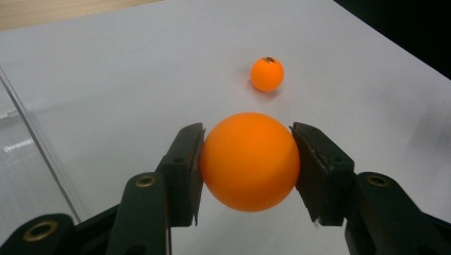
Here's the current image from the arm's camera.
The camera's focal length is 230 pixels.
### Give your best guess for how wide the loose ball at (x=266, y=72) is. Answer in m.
0.039 metres

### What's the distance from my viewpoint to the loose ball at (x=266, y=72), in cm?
26.1 centimetres

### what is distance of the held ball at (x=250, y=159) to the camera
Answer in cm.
6.9 centimetres

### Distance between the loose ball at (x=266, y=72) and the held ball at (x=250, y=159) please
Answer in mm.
209 millimetres

